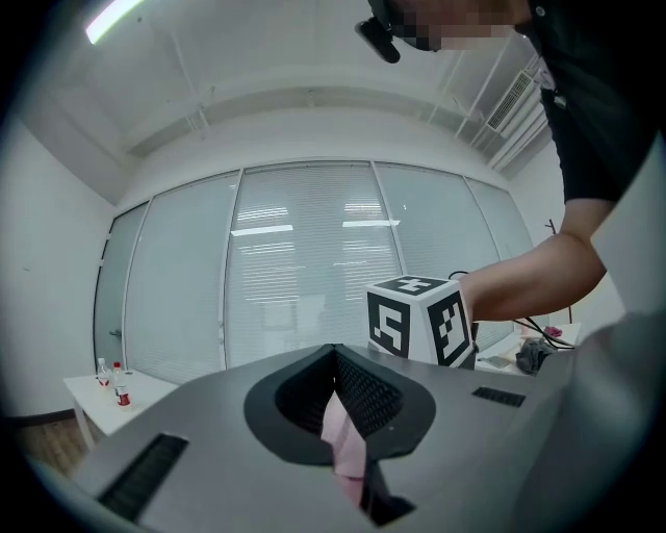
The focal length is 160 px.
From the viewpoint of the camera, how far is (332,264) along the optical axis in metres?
0.911

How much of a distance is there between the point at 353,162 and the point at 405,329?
140.7 centimetres

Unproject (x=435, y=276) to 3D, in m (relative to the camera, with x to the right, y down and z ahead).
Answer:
(0.664, 0.054, 0.931)

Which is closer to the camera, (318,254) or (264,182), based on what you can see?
(318,254)

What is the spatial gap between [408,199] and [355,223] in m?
0.507

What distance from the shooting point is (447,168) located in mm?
1293

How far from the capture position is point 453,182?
1.234 m

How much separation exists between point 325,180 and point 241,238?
72.8 cm

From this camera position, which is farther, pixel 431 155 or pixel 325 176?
pixel 431 155

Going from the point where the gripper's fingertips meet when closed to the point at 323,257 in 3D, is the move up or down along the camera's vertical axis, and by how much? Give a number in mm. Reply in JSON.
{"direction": "up", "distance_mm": 115}

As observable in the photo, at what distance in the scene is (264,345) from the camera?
76.5cm

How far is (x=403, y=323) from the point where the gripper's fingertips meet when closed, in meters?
0.047

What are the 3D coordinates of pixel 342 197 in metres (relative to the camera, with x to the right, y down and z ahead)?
(0.060, -0.502, 1.055)

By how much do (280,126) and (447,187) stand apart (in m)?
1.806

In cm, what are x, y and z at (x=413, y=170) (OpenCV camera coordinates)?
(72.4, -89.7, 121.4)

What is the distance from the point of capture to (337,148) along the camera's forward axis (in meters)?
1.207

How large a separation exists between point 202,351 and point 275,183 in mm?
1232

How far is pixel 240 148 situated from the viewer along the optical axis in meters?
1.161

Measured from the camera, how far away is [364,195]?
107.4cm

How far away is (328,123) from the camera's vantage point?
1338 millimetres

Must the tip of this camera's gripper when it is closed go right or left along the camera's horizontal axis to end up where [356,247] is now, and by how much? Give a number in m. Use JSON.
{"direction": "right", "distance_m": 0.127}

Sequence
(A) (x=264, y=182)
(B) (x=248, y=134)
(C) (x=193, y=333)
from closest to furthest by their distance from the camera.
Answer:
(C) (x=193, y=333), (A) (x=264, y=182), (B) (x=248, y=134)

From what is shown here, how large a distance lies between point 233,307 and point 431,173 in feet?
6.353

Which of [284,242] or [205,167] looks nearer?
[284,242]

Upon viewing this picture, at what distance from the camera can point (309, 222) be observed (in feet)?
3.220

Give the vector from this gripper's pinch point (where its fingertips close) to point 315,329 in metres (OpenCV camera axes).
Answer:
(-0.107, 0.276, 0.698)

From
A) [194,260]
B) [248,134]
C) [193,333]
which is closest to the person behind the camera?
[193,333]
